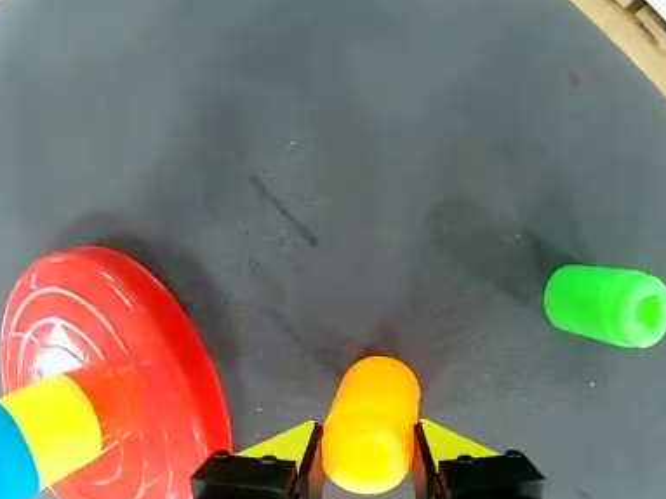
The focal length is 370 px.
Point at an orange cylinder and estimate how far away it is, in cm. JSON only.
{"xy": [371, 425], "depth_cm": 9.5}
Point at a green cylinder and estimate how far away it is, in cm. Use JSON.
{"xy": [609, 306], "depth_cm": 9.6}
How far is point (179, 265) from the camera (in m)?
0.147
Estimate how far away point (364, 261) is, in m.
0.143
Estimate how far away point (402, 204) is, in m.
0.141
